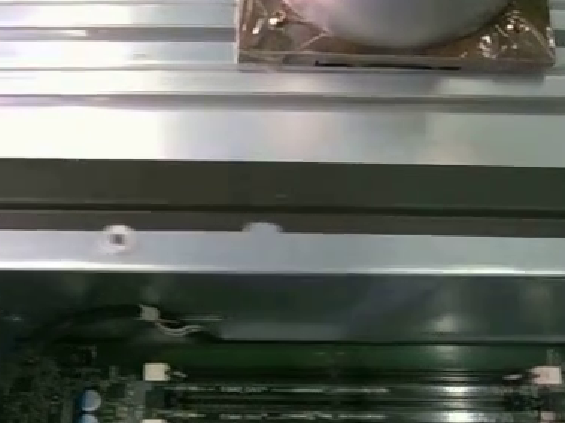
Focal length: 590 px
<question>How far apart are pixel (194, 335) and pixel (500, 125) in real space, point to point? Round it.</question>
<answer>about 19 cm</answer>
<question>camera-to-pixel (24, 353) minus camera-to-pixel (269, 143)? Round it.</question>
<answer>about -7 cm</answer>
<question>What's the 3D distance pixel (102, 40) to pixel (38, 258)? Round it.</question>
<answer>about 24 cm</answer>
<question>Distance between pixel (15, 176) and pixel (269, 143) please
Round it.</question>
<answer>about 21 cm</answer>
